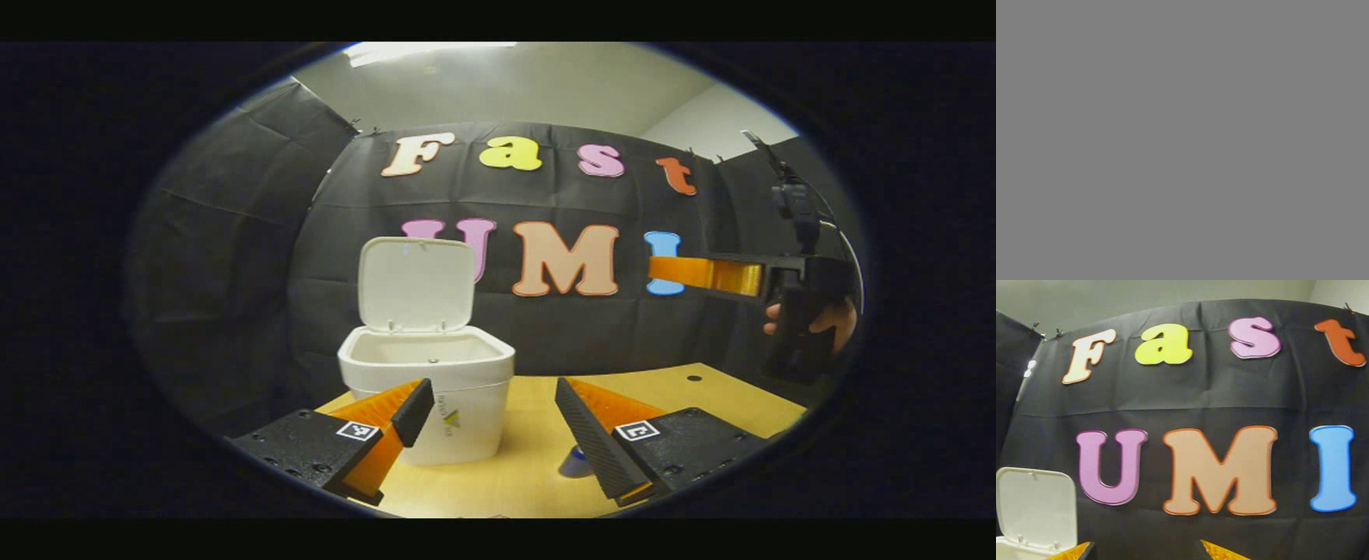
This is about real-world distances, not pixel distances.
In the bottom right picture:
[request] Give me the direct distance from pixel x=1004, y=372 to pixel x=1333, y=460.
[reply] 153.7 cm.
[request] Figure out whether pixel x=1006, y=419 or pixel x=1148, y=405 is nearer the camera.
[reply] Pixel x=1148, y=405.
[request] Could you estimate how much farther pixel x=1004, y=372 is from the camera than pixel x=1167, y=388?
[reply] 14.9 cm.
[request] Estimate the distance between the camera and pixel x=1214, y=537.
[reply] 55.6 cm.
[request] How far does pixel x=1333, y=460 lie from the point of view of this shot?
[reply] 55.9 cm.
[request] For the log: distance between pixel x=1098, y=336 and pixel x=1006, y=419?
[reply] 69.6 cm.
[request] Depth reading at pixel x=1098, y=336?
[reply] 104.9 cm.
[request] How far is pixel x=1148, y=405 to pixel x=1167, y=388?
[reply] 9.9 cm.
